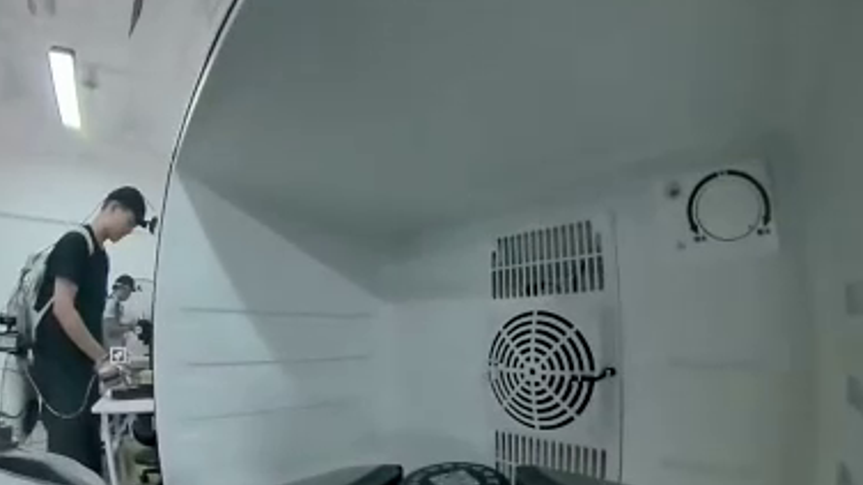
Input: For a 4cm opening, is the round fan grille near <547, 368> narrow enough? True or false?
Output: false
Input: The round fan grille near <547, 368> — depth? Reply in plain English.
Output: The camera's distance to the round fan grille near <547, 368> comes out to 23.1cm.
